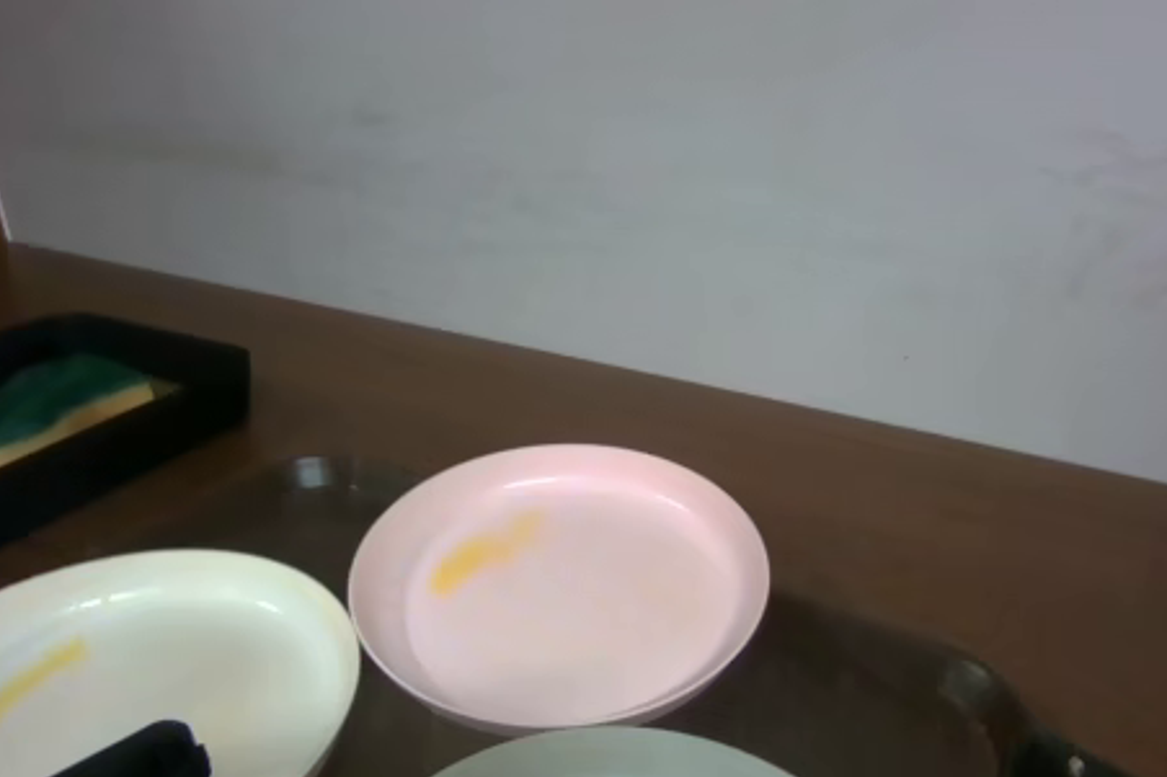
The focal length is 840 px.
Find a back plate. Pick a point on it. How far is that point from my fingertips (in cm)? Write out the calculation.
Where the fingertips would meet: pixel (597, 769), depth ≈ 9.5 cm
Back plate: pixel (553, 582), depth ≈ 40.3 cm
Forward = object depth - fingertip depth = 40.3 - 9.5 = 30.8 cm
Right of the fingertips ≈ -2.1 cm
Down from the fingertips ≈ 2.3 cm
Straight-line distance = √(forward² + right² + down²) = √(30.8² + (-2.1)² + 2.3²) = 31.0 cm
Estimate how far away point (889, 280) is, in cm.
57.2
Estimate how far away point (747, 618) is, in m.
0.364
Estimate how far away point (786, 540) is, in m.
0.469
